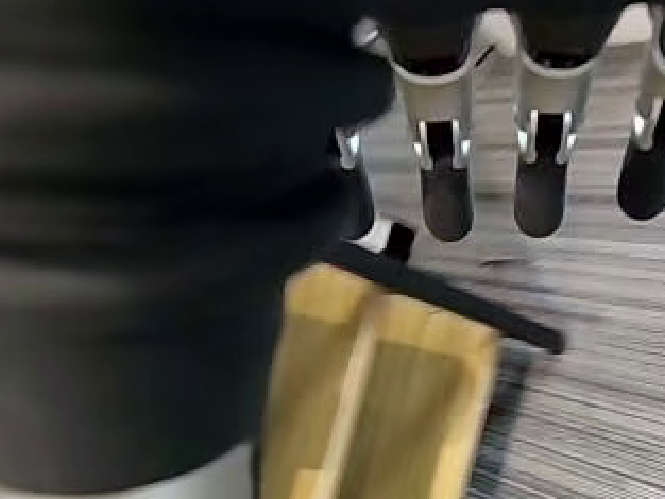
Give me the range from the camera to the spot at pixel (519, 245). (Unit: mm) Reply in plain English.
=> Around 762 millimetres.
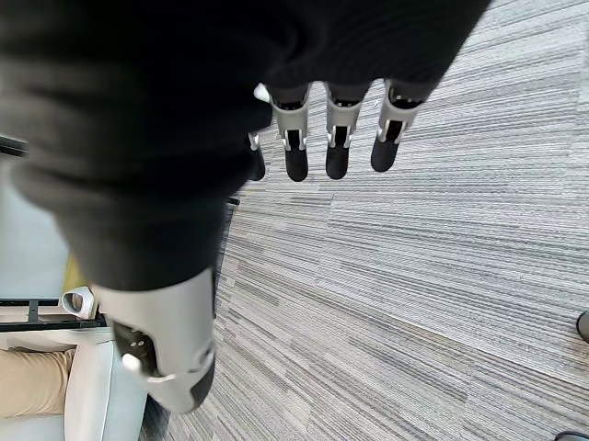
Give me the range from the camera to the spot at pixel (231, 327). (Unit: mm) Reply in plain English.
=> Around 1112 millimetres.
